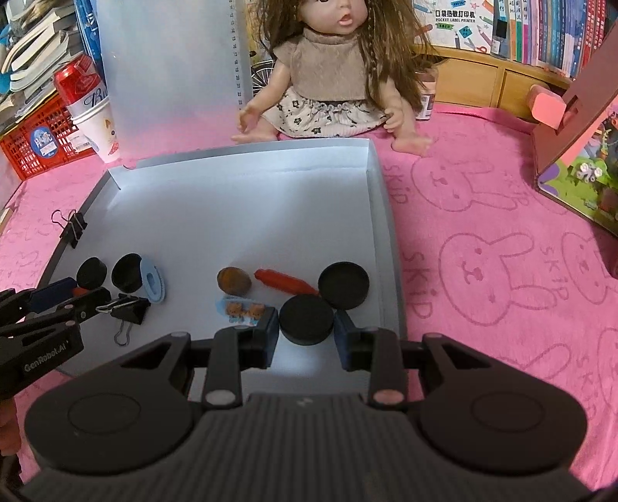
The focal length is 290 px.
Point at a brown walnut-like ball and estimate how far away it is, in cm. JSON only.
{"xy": [234, 281], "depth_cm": 18.7}
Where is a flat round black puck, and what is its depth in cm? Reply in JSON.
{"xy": [306, 319], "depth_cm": 16.4}
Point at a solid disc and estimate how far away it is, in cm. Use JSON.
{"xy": [91, 272], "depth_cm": 20.9}
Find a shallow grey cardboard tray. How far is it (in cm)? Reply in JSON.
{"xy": [386, 216], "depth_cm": 18.9}
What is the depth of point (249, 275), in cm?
20.4
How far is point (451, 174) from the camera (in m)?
0.255
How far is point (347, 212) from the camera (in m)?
0.230
